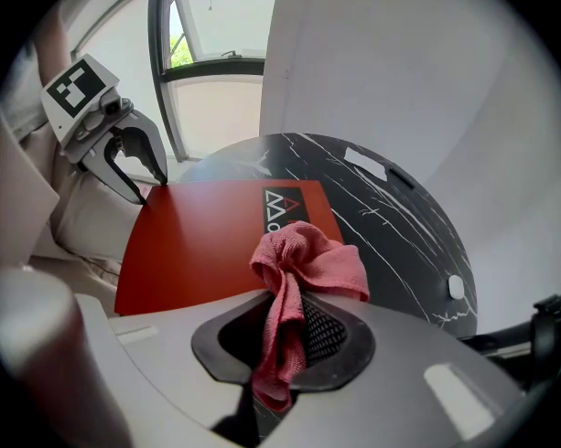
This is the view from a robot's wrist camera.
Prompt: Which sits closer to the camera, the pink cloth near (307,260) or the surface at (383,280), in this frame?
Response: The pink cloth near (307,260).

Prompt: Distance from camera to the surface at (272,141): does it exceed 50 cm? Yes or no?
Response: No.

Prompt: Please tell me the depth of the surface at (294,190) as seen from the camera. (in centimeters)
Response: Approximately 17.8 cm.

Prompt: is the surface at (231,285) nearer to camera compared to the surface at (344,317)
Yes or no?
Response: No.

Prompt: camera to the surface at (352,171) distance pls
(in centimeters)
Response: Approximately 28.9 cm.

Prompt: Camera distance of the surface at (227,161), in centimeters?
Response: Approximately 25.2 cm.

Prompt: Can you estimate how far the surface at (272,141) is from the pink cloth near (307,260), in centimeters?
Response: Approximately 31.8 cm.

